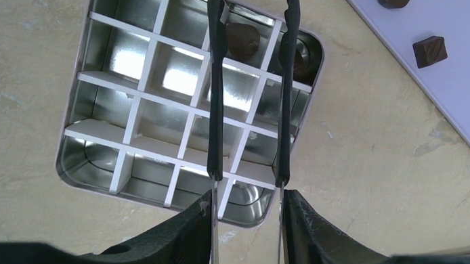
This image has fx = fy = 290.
Which direction, left or right, should a viewer glance to move from the dark brown square chocolate located at column 430, row 52 over to the white grid located at column 91, row 130 in this picture?
left

With y measured upward from the image's bottom edge, is the y of the dark brown square chocolate located at column 430, row 52 greater than the y of the white grid located at column 91, row 130?
yes

Suppose the white grid located at column 91, row 130 stays put and the dark brown square chocolate located at column 430, row 52 gets nudged away from it. Seen from the camera, does the dark brown square chocolate located at column 430, row 52 slide left or right?
right

